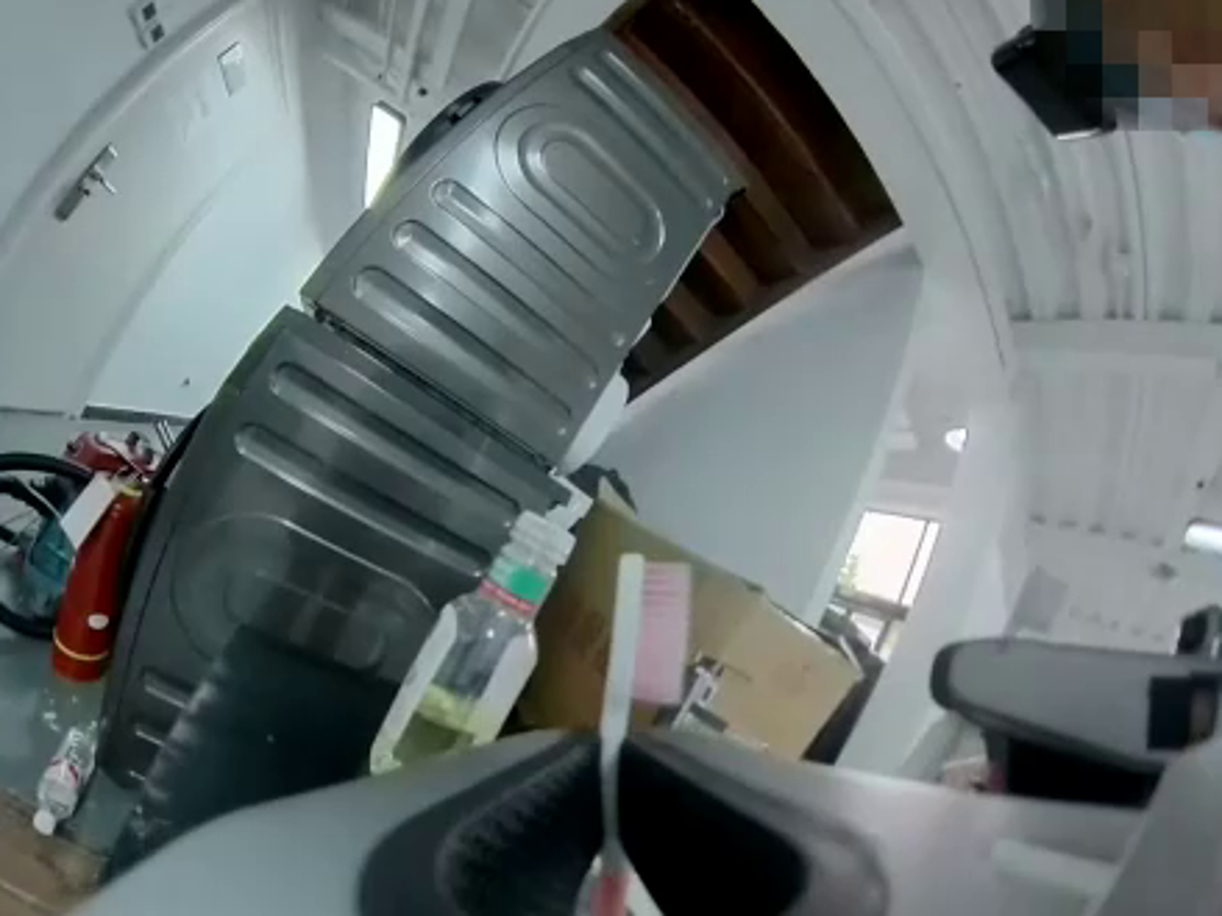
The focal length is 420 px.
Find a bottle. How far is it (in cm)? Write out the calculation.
Location: (474, 661)
Opposite edges: (433, 631), (524, 680)
Span in pixels = √((524 − 433)² + (680 − 631)²) = 103 px
True span ≈ 6.6 cm
Depth = focal length × true span ÷ span in pixels = 420 × 6.6 ÷ 103 = 26.9 cm
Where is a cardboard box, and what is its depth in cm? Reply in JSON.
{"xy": [772, 680], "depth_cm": 65.4}
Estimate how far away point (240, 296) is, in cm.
232.5
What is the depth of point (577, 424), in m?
0.69
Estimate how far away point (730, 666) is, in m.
0.59
